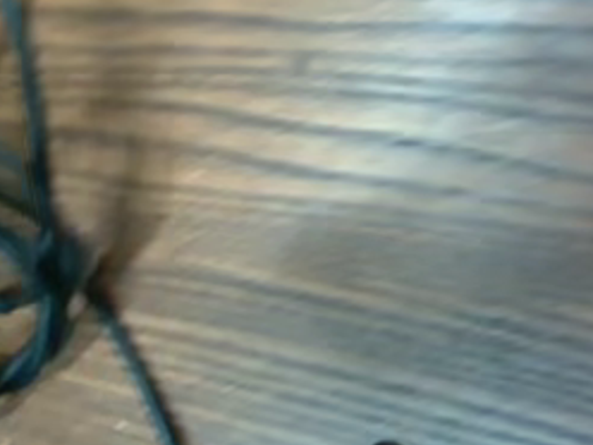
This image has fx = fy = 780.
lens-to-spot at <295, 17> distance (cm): 17.5
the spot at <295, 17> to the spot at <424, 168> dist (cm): 4.4
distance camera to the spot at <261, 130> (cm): 18.1
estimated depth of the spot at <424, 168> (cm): 17.2
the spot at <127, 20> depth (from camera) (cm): 18.7
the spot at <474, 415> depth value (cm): 17.8
